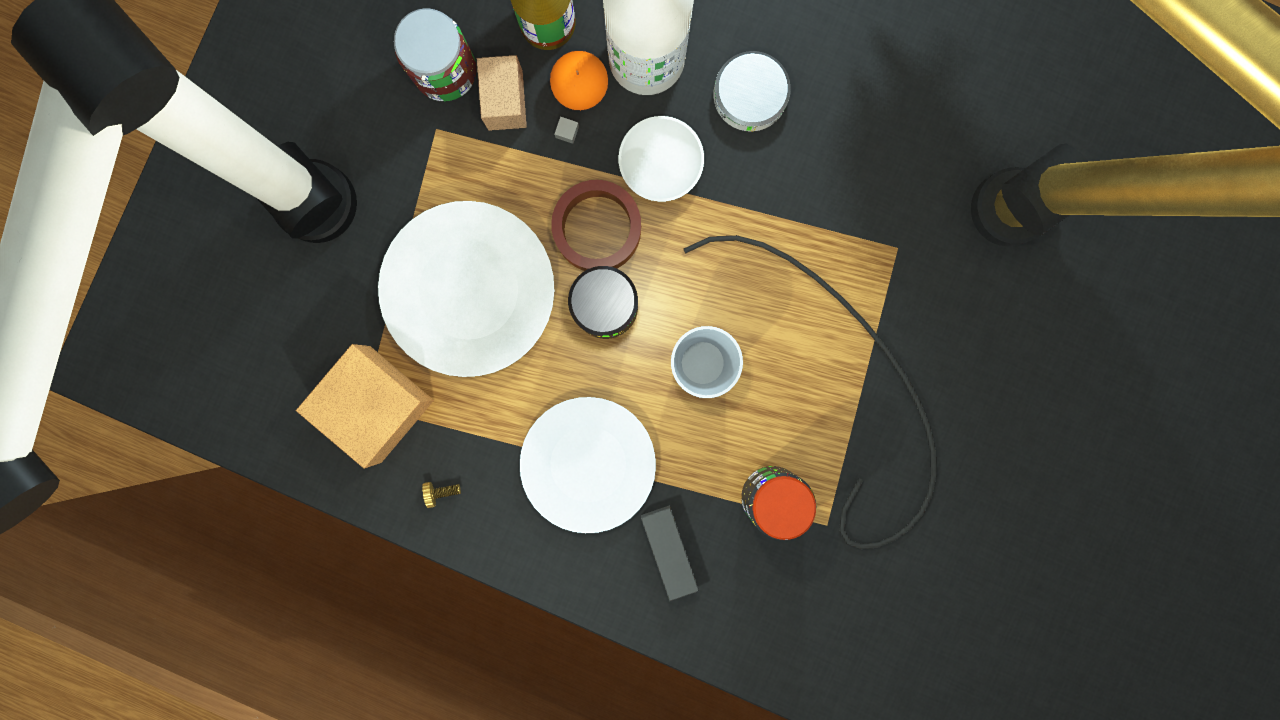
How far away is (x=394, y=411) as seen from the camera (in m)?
1.260

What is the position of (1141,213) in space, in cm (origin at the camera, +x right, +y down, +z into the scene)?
(43.1, -12.6, 101.4)

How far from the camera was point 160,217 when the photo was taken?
1.350 meters

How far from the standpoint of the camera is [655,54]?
3.885 ft

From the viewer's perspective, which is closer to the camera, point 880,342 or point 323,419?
point 323,419

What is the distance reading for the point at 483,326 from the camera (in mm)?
1344

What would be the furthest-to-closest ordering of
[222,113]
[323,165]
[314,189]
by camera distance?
[323,165] > [314,189] > [222,113]

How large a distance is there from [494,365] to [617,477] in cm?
18.9

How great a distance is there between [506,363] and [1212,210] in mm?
735

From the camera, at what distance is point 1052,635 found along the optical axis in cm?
134.5

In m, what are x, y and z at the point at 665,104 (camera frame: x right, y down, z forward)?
(0.029, -0.293, 1.353)

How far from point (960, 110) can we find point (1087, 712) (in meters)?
0.703

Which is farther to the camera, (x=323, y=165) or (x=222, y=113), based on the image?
(x=323, y=165)

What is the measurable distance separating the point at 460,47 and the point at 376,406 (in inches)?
15.43

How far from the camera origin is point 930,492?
134.0 cm

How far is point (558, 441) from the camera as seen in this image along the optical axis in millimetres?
1343

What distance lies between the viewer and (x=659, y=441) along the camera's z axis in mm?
1347

